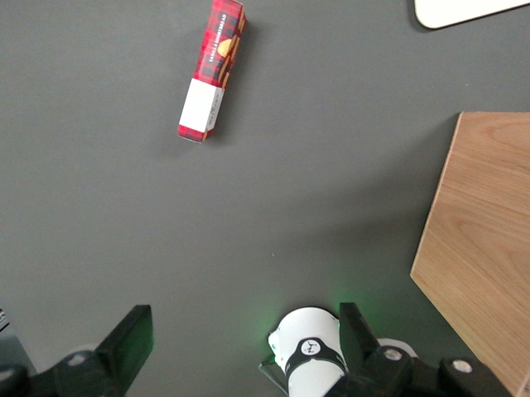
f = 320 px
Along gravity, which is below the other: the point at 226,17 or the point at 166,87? the point at 166,87
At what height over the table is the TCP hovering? roughly 47.9 cm
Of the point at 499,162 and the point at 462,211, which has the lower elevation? the point at 462,211
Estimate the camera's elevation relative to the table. roughly 61.7 cm
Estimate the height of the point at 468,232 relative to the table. roughly 13.9 cm
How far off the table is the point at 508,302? roughly 25.5 cm
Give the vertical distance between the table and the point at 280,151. roughly 0.0 cm
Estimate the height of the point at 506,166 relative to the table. roughly 15.9 cm
